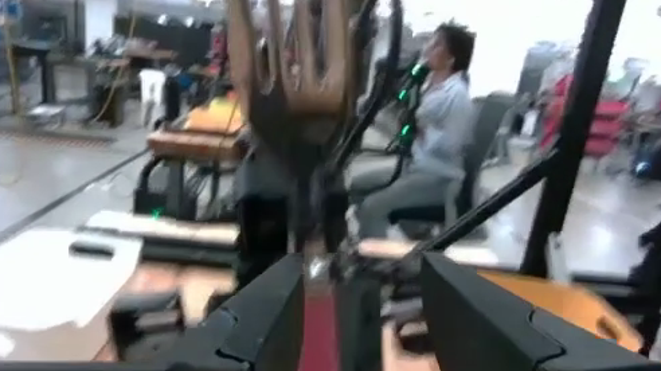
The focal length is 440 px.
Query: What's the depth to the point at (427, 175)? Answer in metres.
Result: 1.908 metres
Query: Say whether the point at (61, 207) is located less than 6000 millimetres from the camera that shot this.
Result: Yes
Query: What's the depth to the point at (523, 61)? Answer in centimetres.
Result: 484.2 centimetres
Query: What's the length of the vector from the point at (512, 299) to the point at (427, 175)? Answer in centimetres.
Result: 187.3 centimetres
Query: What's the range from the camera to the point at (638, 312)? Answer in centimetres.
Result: 72.5 centimetres
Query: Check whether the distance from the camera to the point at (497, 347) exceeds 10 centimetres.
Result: No
